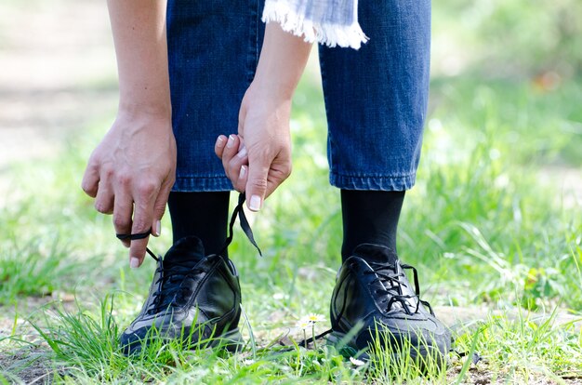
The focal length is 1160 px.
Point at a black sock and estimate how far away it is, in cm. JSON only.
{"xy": [369, 219], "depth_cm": 146.8}
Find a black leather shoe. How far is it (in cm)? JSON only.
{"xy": [384, 308], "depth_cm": 143.2}
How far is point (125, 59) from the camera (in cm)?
142.1
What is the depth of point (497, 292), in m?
1.654
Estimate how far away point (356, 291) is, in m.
1.457
